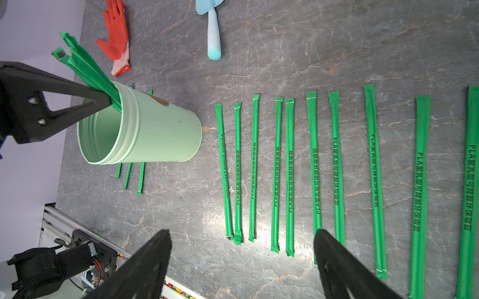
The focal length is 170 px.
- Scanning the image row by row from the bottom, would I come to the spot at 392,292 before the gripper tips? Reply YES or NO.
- YES
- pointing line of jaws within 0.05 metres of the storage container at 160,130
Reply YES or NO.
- NO
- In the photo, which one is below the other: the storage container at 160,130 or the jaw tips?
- the jaw tips
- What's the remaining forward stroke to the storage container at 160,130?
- about 0.170 metres
